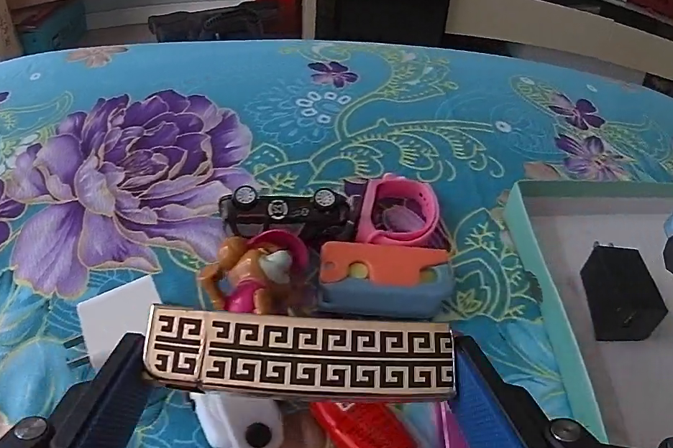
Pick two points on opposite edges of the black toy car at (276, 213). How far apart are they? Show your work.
Real size ≈ 7.4 cm
Edge pixels: (220, 212), (353, 216)
Size in the image = √((353 - 220)² + (216 - 212)²) = 133 px
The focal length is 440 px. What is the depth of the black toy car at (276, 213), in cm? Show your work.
Distance = focal length × real size / size in the image = 440 × 7.4 / 133 = 24.5 cm
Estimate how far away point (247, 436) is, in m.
0.14
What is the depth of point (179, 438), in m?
0.17
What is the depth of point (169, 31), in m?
1.18
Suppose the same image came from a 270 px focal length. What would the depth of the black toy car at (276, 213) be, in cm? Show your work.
Distance = focal length × real size / size in the image = 270 × 7.4 / 133 = 15.0 cm
